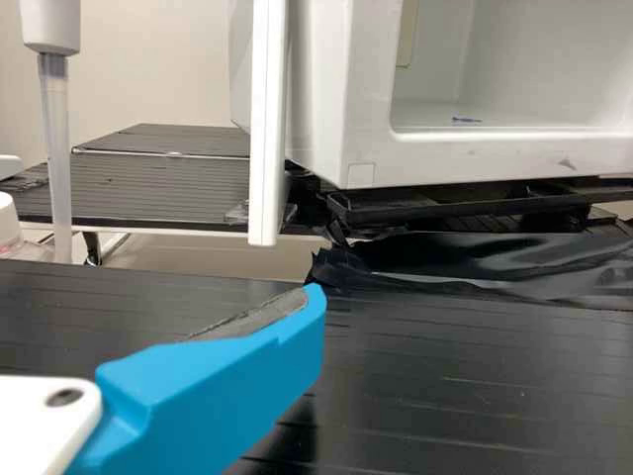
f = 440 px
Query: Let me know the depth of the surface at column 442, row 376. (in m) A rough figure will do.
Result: 0.21 metres
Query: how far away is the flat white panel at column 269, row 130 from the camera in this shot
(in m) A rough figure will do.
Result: 0.28 metres
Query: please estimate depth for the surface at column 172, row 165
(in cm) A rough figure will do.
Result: 54 centimetres
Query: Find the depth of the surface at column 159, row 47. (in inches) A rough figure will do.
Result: 42 inches
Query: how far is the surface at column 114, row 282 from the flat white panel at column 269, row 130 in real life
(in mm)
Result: 133 millimetres
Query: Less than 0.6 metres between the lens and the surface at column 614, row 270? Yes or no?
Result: Yes
